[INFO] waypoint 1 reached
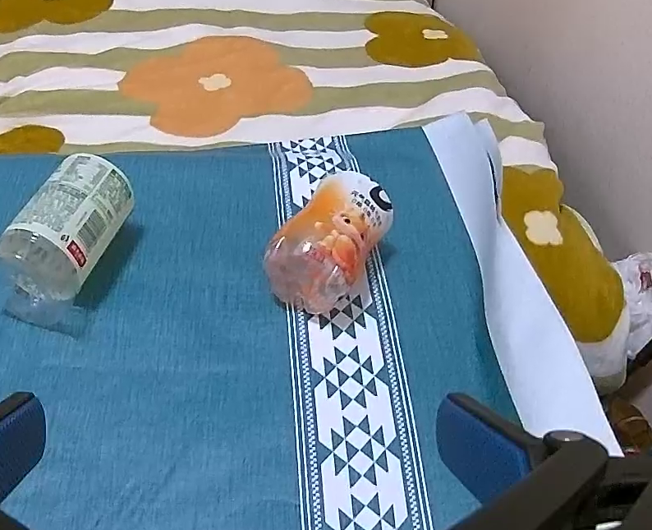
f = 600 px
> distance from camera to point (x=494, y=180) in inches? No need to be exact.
17 in
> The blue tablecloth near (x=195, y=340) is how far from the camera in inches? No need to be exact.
15 in
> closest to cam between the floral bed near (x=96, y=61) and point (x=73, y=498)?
Point (x=73, y=498)
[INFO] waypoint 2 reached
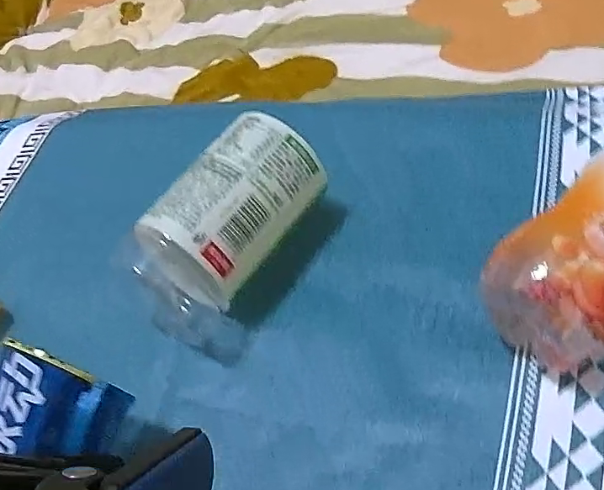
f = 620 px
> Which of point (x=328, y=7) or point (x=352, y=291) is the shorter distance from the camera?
Point (x=352, y=291)
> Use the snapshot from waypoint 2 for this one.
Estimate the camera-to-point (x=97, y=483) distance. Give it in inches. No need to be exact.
4 in
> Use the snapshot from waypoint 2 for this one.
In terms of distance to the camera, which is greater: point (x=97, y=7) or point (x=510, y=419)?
Point (x=97, y=7)
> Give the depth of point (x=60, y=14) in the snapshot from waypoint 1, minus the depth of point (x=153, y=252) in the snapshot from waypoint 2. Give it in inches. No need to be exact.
28 in
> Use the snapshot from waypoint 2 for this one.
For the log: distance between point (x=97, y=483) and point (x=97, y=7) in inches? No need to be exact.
47 in
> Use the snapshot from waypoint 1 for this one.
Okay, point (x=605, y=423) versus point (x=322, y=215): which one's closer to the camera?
Point (x=605, y=423)
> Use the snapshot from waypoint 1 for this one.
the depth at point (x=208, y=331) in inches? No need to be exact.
15 in
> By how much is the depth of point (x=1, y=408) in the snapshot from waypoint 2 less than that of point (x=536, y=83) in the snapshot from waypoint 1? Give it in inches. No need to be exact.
35 in
